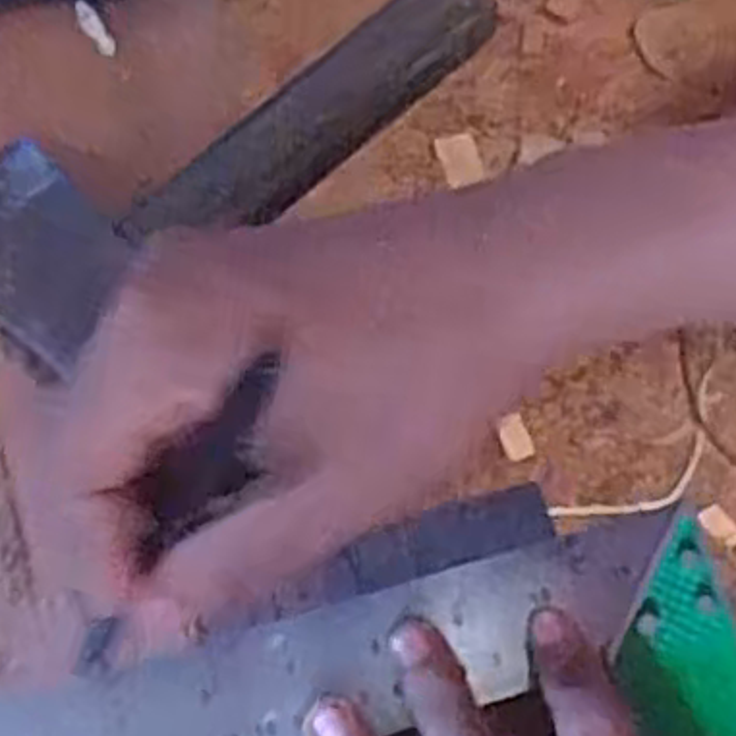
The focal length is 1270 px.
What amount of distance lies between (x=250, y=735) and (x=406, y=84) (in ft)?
0.900

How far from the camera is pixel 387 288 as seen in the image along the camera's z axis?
0.266 m

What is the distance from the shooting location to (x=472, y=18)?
20.48 inches

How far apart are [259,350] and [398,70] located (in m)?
0.280

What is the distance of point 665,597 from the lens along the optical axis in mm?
369

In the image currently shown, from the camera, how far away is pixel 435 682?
0.353m

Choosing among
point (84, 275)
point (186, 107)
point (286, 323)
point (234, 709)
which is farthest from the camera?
point (186, 107)

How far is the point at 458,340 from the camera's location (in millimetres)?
270

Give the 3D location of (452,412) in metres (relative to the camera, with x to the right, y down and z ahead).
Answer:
(0.018, 0.010, 0.275)

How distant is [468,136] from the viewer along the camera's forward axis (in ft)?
4.494

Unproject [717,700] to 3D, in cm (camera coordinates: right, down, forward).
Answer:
(10.1, 9.6, 36.2)

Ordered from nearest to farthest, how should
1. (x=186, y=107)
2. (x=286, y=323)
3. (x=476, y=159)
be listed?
(x=286, y=323) → (x=186, y=107) → (x=476, y=159)

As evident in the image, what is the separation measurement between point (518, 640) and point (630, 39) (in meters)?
1.217

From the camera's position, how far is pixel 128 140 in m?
0.576

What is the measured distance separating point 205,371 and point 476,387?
5.8 centimetres

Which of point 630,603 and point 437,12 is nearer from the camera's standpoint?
point 630,603

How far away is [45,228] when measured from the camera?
1.690 ft

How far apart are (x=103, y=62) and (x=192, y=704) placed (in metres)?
0.309

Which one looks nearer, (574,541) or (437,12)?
(574,541)

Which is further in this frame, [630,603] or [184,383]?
[630,603]

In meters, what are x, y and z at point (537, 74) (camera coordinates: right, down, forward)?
(0.187, -0.321, 1.425)

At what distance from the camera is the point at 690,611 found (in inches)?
14.47

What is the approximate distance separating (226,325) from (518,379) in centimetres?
6.4
